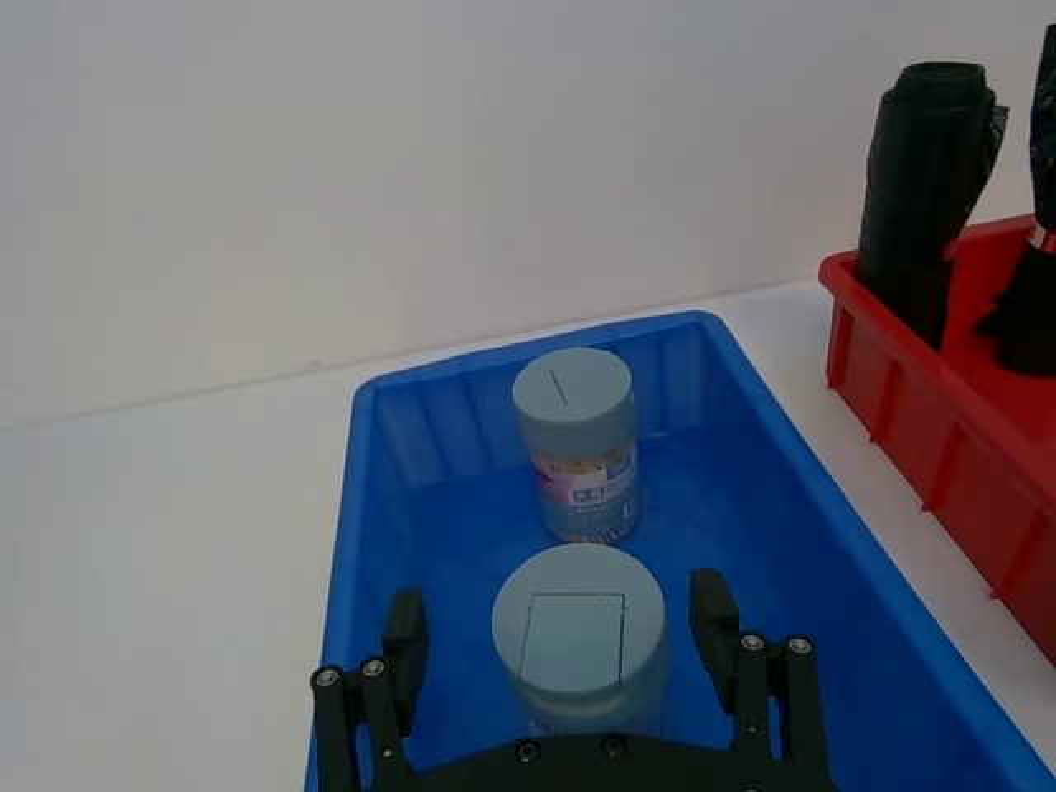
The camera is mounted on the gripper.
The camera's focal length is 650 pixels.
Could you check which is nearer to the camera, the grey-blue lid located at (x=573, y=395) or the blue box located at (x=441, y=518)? The grey-blue lid, it seems.
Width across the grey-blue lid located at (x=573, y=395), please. Around 4.5 centimetres across.
